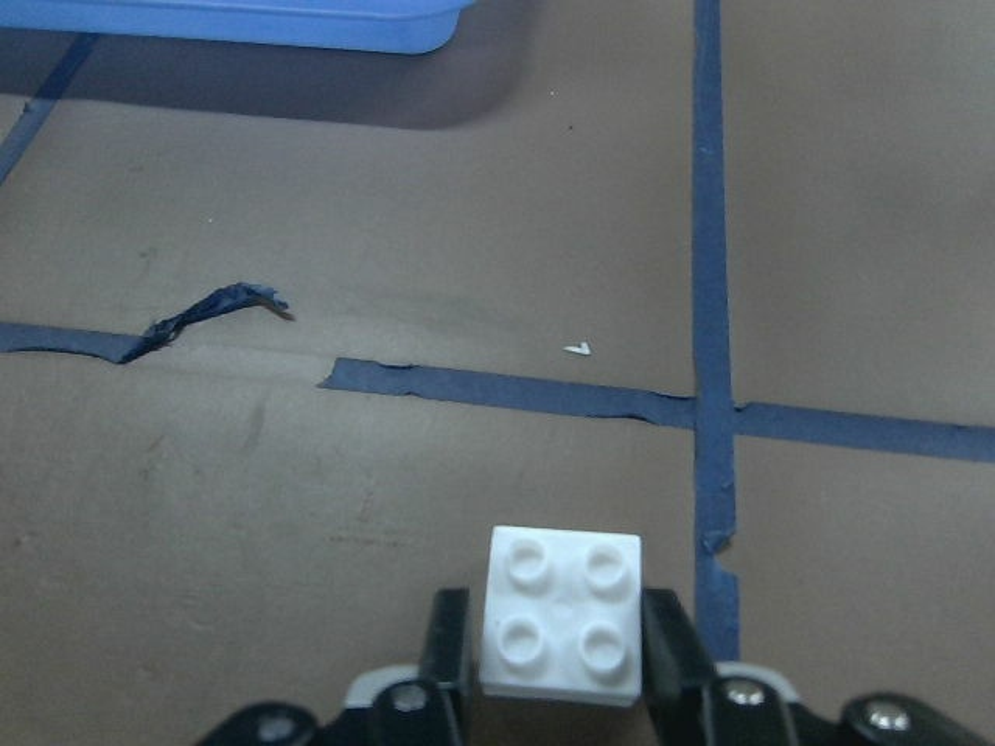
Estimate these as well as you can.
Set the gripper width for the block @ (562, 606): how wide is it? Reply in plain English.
The width across the block @ (562, 606) works out to 3.0cm.
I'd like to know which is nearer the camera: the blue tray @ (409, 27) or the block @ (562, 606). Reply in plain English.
Comparing the blue tray @ (409, 27) with the block @ (562, 606), the nearer to the camera is the block.
